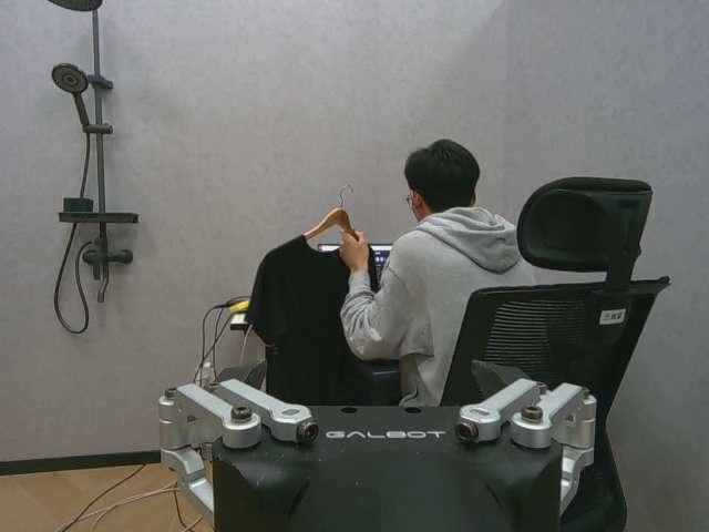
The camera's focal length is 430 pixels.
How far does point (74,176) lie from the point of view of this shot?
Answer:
~1811 millimetres
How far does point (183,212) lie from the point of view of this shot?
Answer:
~1887 millimetres
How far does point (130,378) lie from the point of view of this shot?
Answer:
~1910 millimetres
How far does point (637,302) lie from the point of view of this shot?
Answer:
~858 millimetres
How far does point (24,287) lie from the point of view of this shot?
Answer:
~1818 millimetres
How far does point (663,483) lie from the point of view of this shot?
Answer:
~1256 millimetres
